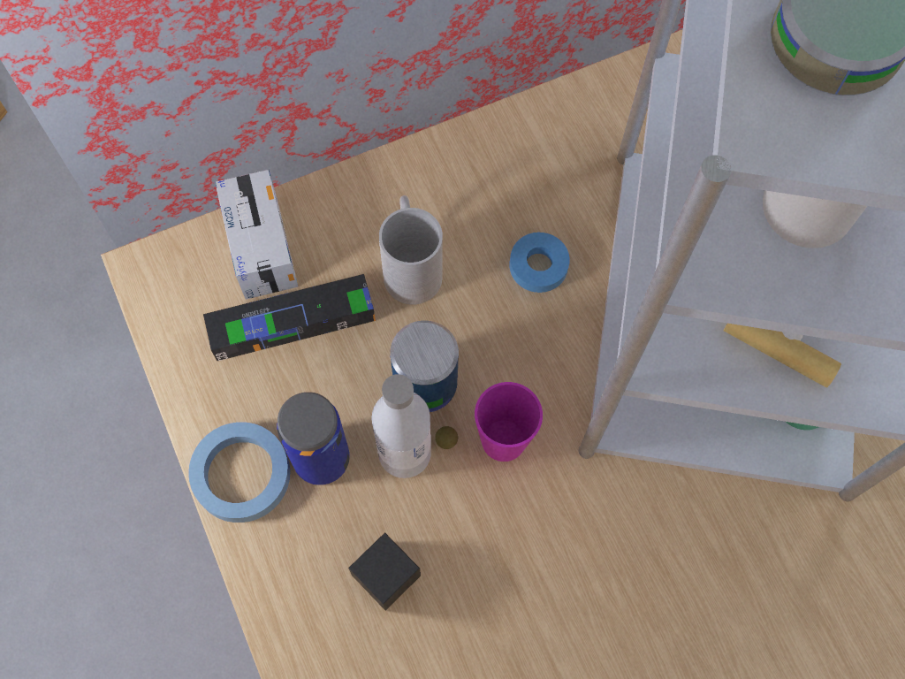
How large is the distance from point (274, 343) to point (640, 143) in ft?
1.725

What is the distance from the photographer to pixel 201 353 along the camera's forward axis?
1.339m

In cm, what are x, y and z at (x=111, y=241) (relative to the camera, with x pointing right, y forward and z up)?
(-66.0, 220.2, 18.9)

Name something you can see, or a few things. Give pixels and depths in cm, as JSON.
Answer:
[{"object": "cube", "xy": [384, 571], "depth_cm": 119.8}, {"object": "box", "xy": [289, 317], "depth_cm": 131.3}]

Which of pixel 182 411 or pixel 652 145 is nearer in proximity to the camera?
pixel 652 145

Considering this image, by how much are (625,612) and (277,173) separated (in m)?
0.895

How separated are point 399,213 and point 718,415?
430mm

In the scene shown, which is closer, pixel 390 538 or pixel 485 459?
pixel 390 538

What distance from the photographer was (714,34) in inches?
38.47

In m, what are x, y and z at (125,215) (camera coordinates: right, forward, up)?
(-0.485, 1.690, 0.184)

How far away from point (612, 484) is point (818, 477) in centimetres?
23.1

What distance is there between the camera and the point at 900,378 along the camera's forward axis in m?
1.093

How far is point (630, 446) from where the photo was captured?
1286 mm

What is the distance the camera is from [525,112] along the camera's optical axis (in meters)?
1.459

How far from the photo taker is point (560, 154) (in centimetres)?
143.8

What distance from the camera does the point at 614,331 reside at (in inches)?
52.56

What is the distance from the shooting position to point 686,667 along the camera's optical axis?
3.997ft

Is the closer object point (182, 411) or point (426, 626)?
point (426, 626)
